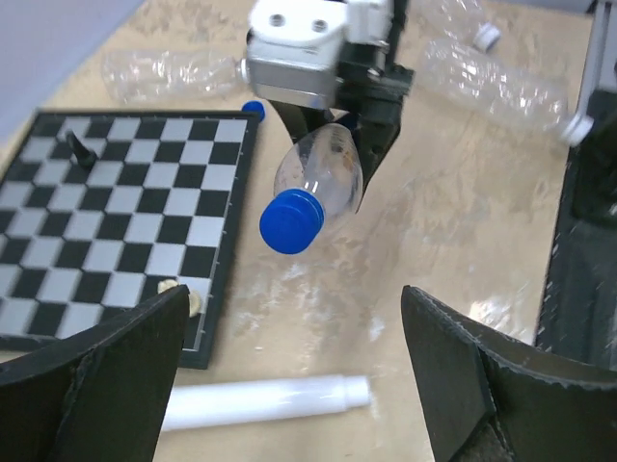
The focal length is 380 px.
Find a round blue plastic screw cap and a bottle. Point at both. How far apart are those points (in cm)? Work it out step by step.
Round blue plastic screw cap: at (252, 106), depth ≈ 49.4 cm
Bottle: at (318, 182), depth ≈ 21.4 cm
Gap in the image plane ≈ 16.3 cm
Depth gap = 49.4 − 21.4 = 28.0 cm
Straight-line distance = √(gap in the image plane² + depth gap²) = √(16.3² + 28.0²) = 32.4 cm
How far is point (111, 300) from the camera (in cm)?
37.5
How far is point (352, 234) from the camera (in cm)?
41.3
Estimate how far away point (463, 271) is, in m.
0.385
